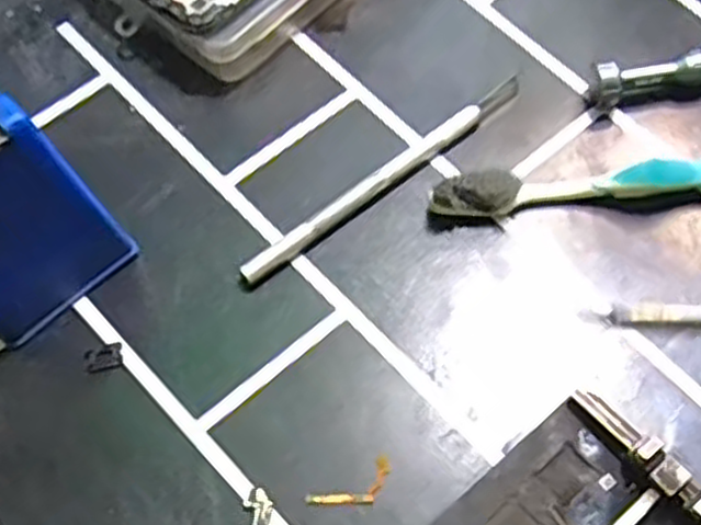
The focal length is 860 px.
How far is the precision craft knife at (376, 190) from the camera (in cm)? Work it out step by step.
Opposite edges: (241, 282), (519, 84)
True size across the line of sight ~ 13.5 cm
Size in the image = sqrt((519 - 241)**2 + (282 - 84)**2) = 341 px
Distance = focal length * true size / size in the image = 860 * 13.5 / 341 = 34.0 cm
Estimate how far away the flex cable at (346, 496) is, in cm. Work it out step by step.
Opposite edges: (307, 505), (389, 460)
True size across the line of sight ~ 3.2 cm
Size in the image = sqrt((389 - 307)**2 + (505 - 460)**2) = 94 px
Distance = focal length * true size / size in the image = 860 * 3.2 / 94 = 29.3 cm
